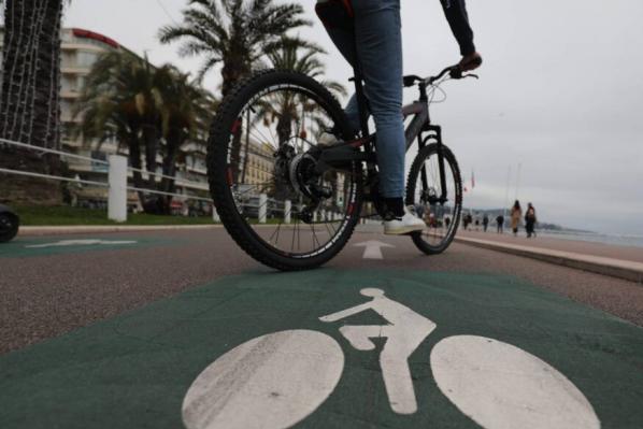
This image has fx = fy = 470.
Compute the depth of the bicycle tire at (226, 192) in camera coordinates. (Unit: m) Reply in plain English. The distance from the camera to the bicycle tire at (226, 192) comes out to 1.63 metres.
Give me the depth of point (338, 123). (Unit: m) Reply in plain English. Point (338, 123) is at a depth of 2.03 metres.
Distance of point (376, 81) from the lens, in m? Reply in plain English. The distance between the lens and point (376, 81) is 1.90 metres.
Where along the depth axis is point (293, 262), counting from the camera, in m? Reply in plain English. In this image, the depth of point (293, 262) is roughly 1.85 metres.
